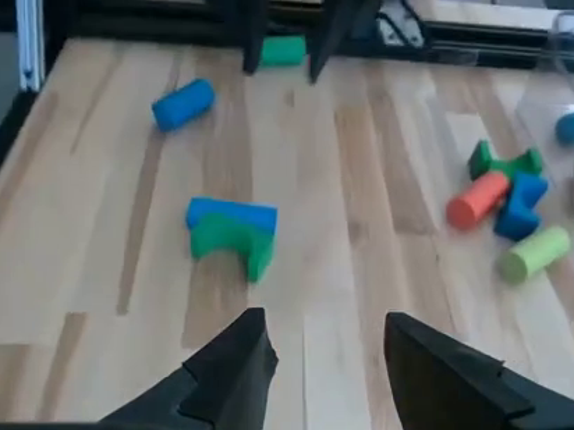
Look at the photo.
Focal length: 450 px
**Checking alignment with the light green cylinder at (545, 247): does the arm go left or right? Answer in a sentence.**
For the light green cylinder at (545, 247), it's right.

**How far are the gripper fingertips from the blue block at (257, 215), in centimetres? Tell me briefly.**
Close to 28.5cm.

**In gripper-forward terms, how far away is the light green cylinder at (545, 247) from the tips, in centimetres? Answer in a sentence.**
The light green cylinder at (545, 247) is 26.2cm ahead.

